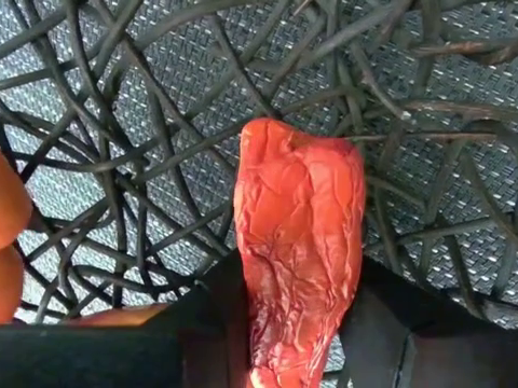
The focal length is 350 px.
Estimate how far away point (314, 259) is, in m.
0.074
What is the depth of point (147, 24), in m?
0.148
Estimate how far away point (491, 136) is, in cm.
11.5
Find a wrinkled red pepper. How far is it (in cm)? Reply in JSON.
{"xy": [299, 199], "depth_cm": 7.3}
